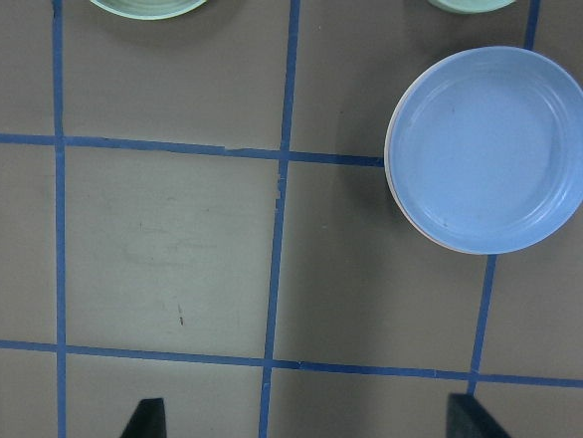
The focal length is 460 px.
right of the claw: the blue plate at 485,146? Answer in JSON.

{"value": true}

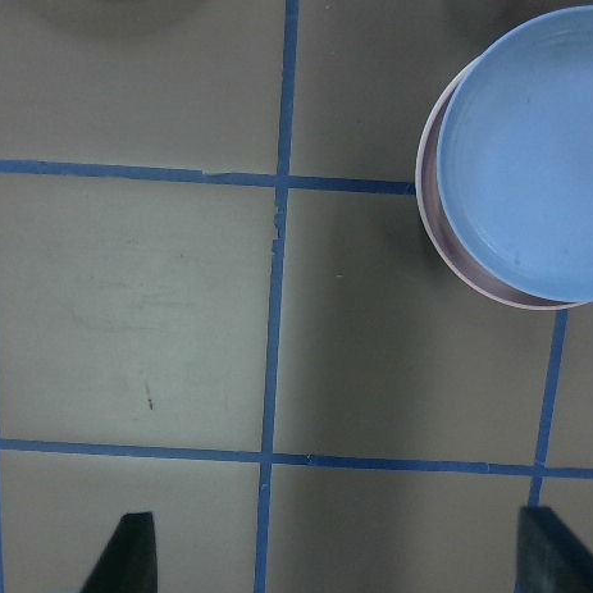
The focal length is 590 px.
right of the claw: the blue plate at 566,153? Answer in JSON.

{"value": true}

